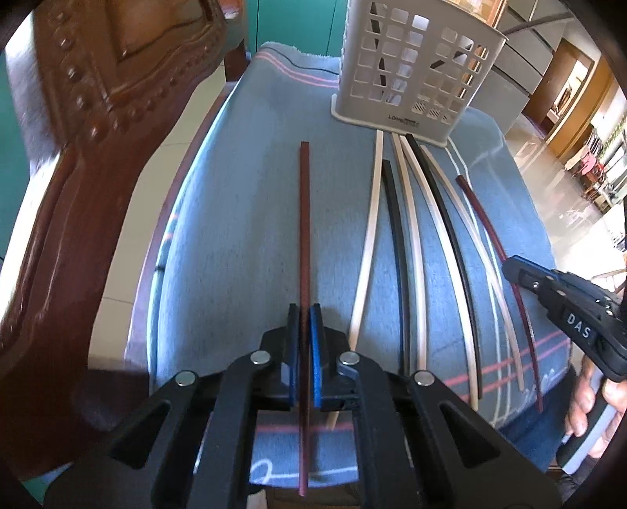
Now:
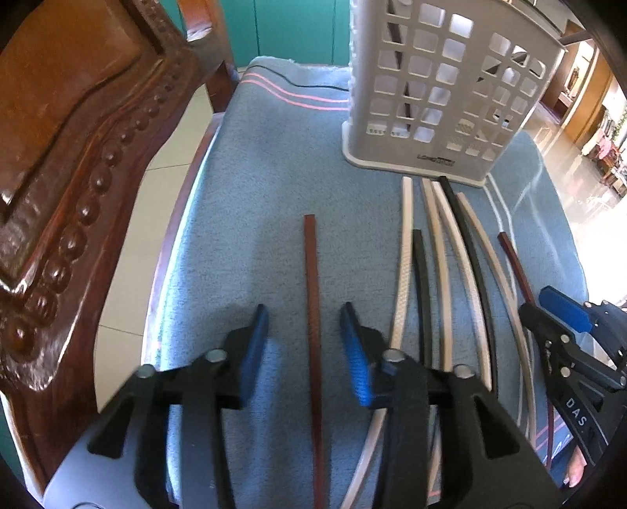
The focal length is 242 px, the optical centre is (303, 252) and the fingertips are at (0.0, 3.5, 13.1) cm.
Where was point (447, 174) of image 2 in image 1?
[413, 133]
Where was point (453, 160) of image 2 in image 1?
[417, 122]
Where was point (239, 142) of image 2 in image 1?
[251, 97]
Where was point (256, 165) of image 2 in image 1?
[265, 111]
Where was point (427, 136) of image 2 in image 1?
[396, 101]
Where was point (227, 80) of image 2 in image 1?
[242, 56]
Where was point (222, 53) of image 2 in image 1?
[242, 33]
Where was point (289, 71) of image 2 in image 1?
[292, 55]
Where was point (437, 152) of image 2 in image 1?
[404, 114]
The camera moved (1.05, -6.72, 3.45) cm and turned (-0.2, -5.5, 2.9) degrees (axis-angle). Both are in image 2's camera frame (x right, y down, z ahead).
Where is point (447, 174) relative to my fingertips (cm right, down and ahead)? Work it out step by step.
In image 1: (413, 133)
Lens distortion: too large to triangulate
Depth by eye ≈ 16.5 cm
Right of the camera ≈ 11.8 cm
Down from the camera ≈ -6.4 cm
From the fingertips = (right, down, depth) - fingertips = (11.8, -6.4, 16.5) - (0.0, 3.5, 13.1) = (11.8, -9.9, 3.4) cm
Between the fingers? no
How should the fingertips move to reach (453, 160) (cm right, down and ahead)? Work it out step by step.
In image 1: (417, 122)
Lens distortion: too large to triangulate
Depth by eye ≈ 15.1 cm
Right of the camera ≈ 11.7 cm
Down from the camera ≈ -7.2 cm
From the fingertips = (right, down, depth) - fingertips = (11.7, -7.2, 15.1) - (0.0, 3.5, 13.1) = (11.7, -10.7, 2.0) cm
Between the fingers? no
